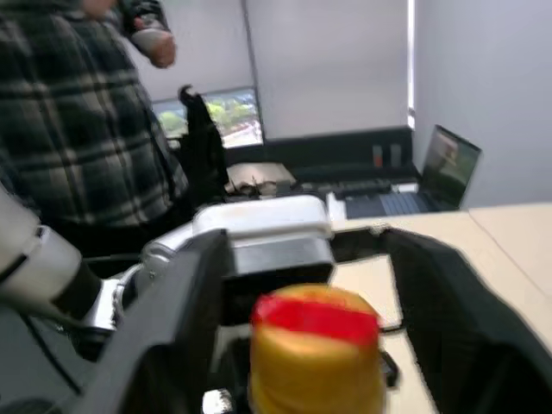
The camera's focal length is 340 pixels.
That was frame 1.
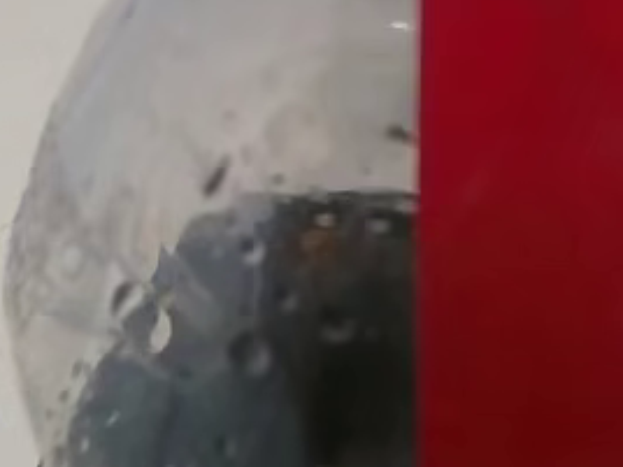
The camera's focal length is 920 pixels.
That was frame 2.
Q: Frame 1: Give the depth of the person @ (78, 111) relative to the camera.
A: The depth is 63.5 centimeters.
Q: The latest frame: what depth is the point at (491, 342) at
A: 9.9 centimeters, roughly.
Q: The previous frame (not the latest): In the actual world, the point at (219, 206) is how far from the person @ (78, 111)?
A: Straight line: 64.7 centimeters.
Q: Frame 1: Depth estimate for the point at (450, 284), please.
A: Estimated at 7.1 centimeters.
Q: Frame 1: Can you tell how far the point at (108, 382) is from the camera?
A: Close to 5.6 centimeters.
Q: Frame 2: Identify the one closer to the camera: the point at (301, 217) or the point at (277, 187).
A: Going with the point at (301, 217).
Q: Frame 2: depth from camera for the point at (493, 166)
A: The depth is 12.0 centimeters.
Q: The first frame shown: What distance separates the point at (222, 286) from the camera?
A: Roughly 10.3 centimeters from the viewpoint.
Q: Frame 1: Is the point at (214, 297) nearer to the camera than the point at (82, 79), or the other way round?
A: Pretty sure it's the point at (214, 297).
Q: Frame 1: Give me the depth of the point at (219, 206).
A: It's about 12.1 centimeters away.
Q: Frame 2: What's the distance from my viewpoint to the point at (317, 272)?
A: I'd estimate 11.5 centimeters.
